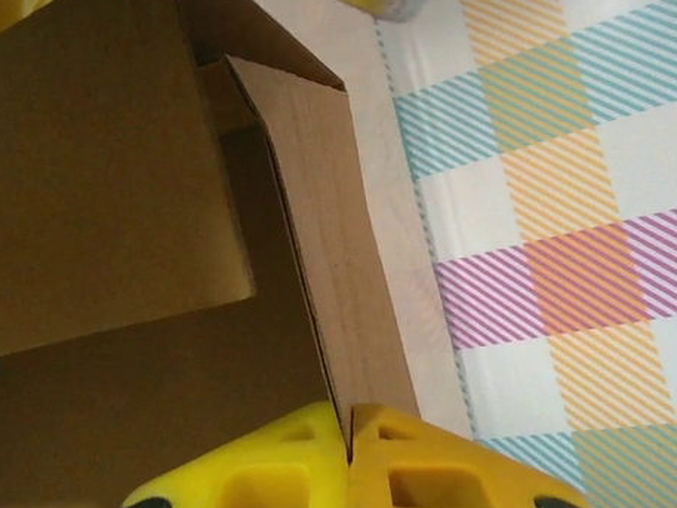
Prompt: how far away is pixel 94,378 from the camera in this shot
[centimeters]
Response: 14.8

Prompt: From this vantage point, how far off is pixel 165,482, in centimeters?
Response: 6.9

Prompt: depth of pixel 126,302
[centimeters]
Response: 8.1

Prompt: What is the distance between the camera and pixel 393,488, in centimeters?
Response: 7.2

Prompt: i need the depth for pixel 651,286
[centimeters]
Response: 49.6

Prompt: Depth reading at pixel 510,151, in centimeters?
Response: 54.4

